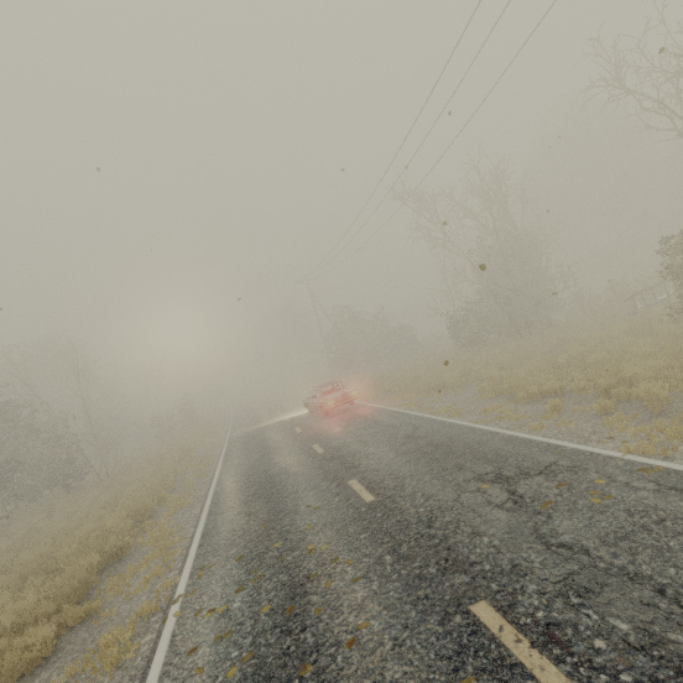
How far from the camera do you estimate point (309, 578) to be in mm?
5493

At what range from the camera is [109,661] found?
5.31 metres

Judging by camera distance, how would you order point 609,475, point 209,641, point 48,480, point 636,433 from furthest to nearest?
point 48,480, point 636,433, point 609,475, point 209,641

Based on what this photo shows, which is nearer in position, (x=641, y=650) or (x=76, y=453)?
(x=641, y=650)

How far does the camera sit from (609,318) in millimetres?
21201

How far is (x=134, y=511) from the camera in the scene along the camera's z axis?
1222cm

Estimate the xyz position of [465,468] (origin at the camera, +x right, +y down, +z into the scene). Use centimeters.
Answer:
(235, 242, 755)

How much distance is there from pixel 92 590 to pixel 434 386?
13.9 m

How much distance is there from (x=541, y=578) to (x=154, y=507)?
11.9 m

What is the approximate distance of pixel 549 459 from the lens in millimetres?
6881

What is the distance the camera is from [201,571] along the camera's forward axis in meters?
7.00

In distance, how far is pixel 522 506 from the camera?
18.3 feet

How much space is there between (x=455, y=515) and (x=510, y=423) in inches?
190

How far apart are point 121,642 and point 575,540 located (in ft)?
21.6

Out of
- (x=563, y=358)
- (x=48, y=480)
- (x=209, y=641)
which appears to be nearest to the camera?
(x=209, y=641)

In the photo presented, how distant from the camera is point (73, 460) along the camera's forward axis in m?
22.2

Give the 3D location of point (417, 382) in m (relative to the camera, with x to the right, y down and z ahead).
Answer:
(3.57, 1.99, 18.80)

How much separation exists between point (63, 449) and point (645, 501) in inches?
1052

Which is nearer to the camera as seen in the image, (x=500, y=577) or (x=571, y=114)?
(x=500, y=577)

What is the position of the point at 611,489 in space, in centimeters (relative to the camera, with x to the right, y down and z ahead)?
(362, 199, 538)

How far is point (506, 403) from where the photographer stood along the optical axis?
11.5 meters

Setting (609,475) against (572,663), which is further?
(609,475)
